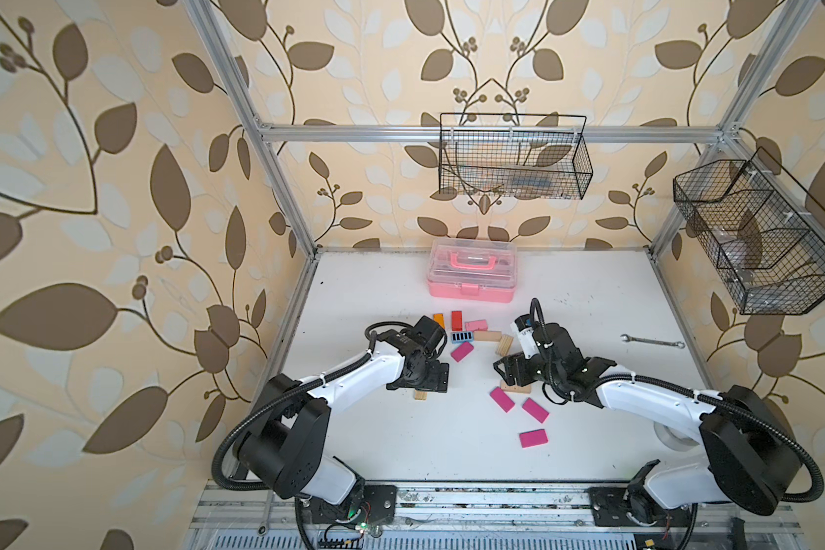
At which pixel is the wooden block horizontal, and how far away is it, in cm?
(485, 335), 101.6 cm
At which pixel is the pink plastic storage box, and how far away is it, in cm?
(476, 270), 101.6 cm
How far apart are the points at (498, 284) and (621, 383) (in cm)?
50.9
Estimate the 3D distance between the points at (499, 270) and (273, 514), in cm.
77.2
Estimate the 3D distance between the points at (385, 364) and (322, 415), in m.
0.152
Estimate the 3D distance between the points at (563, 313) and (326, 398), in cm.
77.9
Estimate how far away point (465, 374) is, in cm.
98.0
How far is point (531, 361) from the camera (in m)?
0.771
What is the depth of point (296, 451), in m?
0.433
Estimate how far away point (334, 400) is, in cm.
47.5
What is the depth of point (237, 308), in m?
0.877
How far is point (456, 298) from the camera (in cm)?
107.1
